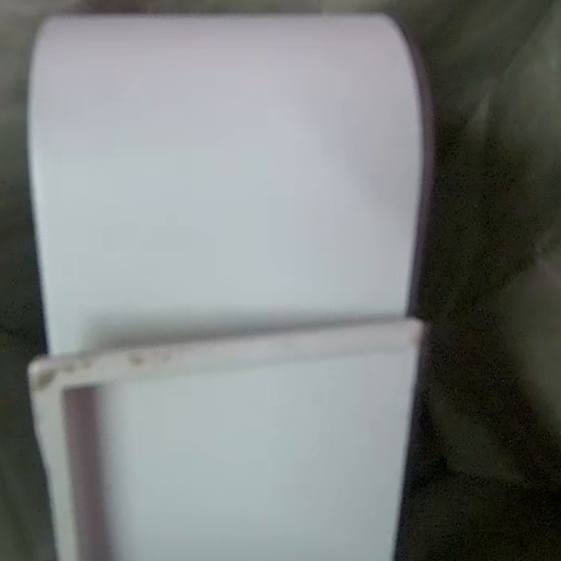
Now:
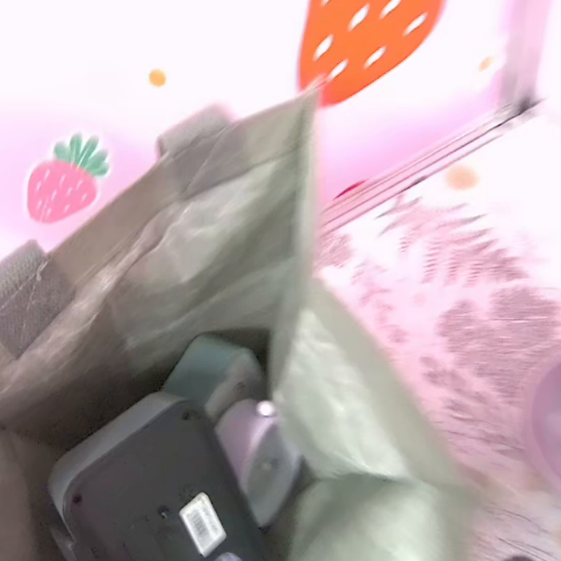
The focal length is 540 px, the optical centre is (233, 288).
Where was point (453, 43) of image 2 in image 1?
out of view
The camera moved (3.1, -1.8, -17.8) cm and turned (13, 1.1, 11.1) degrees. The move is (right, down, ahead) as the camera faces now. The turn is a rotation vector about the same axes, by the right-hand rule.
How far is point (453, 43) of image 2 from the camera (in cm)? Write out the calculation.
Same point in image 1: out of view, so can't triangulate
Depth ≈ 59.8 cm
